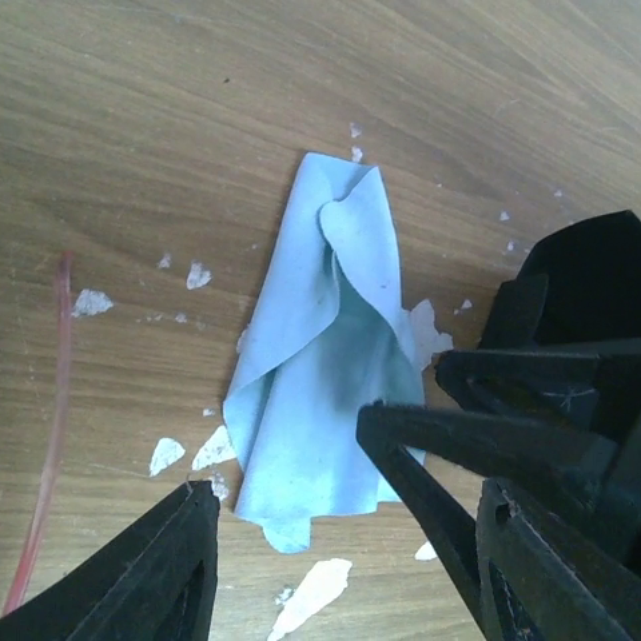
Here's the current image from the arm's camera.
claw tip to the light blue cloth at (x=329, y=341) distance ... 10 centimetres
